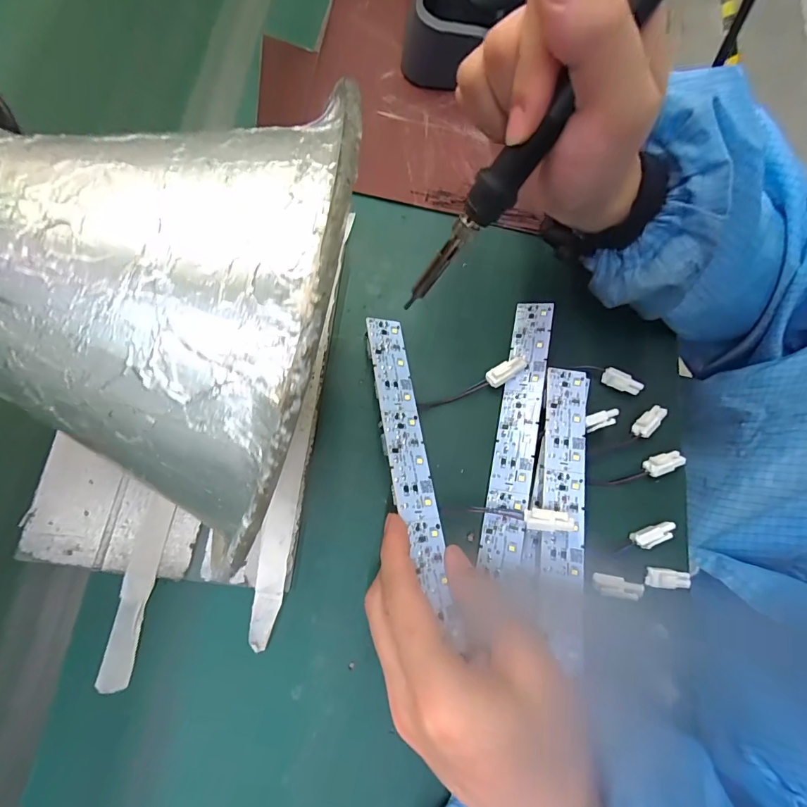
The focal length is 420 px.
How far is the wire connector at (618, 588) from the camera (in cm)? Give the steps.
Opposite edges: (592, 582), (643, 592)
Real span ≈ 3.0 cm
Apparent span = sqrt((643 - 592)^2 + (592 - 582)^2) = 52 px
Distance from the camera = focal length * real span / apparent span = 420 * 3.0 / 52 = 24.2 cm
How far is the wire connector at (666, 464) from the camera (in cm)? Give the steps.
Opposite edges: (644, 471), (684, 457)
Real span ≈ 2.8 cm
Apparent span = sqrt((684 - 644)^2 + (471 - 457)^2) = 42 px
Distance from the camera = focal length * real span / apparent span = 420 * 2.8 / 42 = 28.0 cm
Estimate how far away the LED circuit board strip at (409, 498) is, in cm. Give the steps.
Opposite edges: (386, 318), (450, 636)
Real span ≈ 18.4 cm
Apparent span = sqrt((450 - 386)^2 + (636 - 318)^2) = 324 px
Distance from the camera = focal length * real span / apparent span = 420 * 18.4 / 324 = 23.9 cm
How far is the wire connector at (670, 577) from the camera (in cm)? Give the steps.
Opposite edges: (645, 576), (691, 582)
Real span ≈ 2.8 cm
Apparent span = sqrt((691 - 645)^2 + (582 - 576)^2) = 46 px
Distance from the camera = focal length * real span / apparent span = 420 * 2.8 / 46 = 25.6 cm
